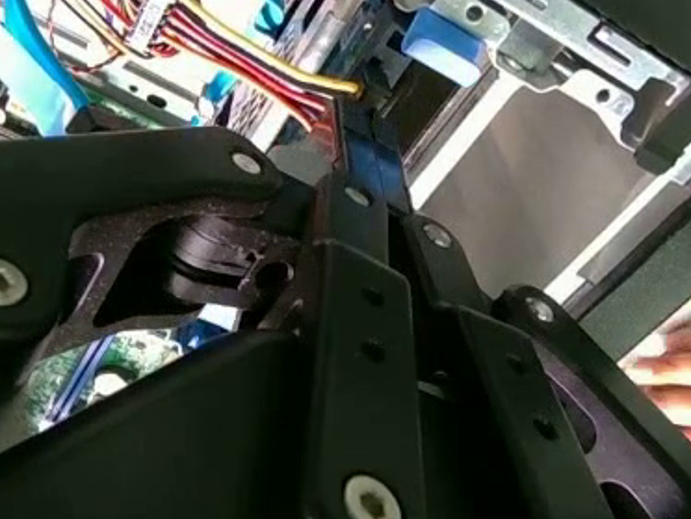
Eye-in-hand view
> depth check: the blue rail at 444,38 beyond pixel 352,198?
Yes
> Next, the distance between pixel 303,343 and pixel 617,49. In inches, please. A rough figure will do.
4 inches
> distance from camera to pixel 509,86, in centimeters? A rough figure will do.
16 centimeters
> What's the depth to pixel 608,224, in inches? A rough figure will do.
7 inches
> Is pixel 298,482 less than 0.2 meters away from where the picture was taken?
Yes
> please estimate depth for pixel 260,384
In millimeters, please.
83 millimeters
